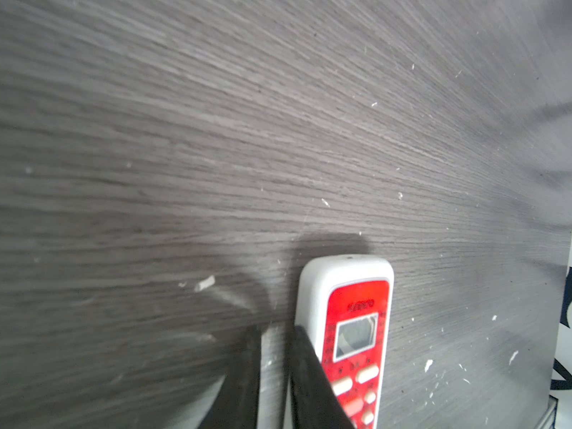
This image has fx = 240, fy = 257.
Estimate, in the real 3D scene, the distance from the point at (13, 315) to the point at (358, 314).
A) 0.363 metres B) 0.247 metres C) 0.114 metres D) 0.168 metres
C
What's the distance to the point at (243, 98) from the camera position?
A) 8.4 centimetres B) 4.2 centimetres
A
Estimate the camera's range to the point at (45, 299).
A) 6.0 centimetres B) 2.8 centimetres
A
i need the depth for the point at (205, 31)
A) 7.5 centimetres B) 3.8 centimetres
A
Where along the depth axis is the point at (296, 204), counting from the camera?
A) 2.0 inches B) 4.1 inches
B
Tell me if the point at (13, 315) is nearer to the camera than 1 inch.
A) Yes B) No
B
